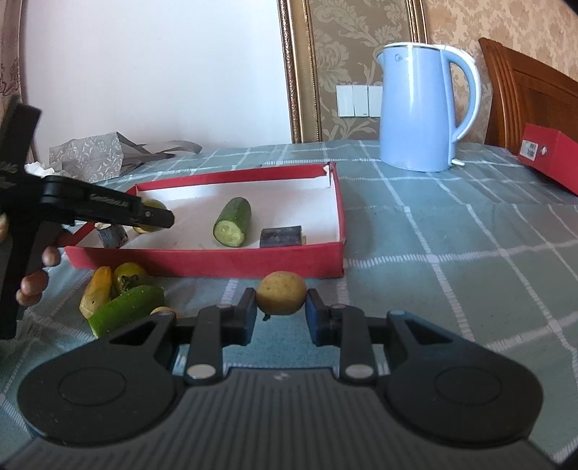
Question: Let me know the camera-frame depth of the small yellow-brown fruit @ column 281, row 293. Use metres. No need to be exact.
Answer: Approximately 0.13 metres.

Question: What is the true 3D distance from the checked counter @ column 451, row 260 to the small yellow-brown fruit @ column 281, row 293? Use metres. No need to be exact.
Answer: Roughly 0.18 metres.

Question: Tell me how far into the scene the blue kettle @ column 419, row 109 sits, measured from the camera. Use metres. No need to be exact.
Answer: The depth is 0.38 metres.

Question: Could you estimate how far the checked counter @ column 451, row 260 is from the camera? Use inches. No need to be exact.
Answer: The checked counter @ column 451, row 260 sits about 8 inches away.

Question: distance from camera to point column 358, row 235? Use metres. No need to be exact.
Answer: Around 0.27 metres.

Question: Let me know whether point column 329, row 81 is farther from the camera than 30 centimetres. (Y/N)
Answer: Y

